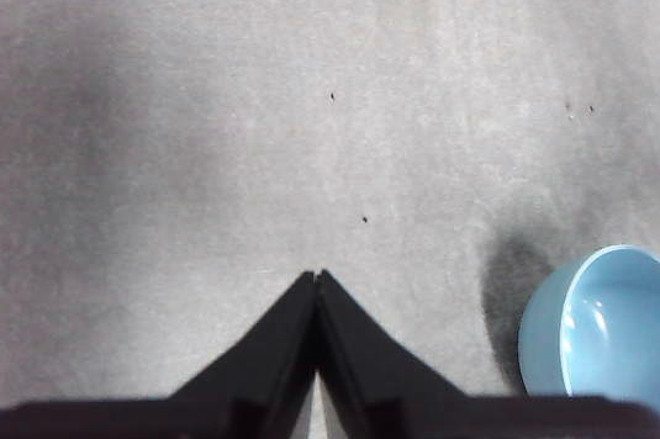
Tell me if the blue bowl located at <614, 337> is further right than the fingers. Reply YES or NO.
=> YES.
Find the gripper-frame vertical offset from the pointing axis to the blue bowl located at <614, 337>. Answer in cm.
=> 14.6 cm down.
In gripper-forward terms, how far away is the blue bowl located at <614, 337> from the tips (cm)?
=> About 18.8 cm.
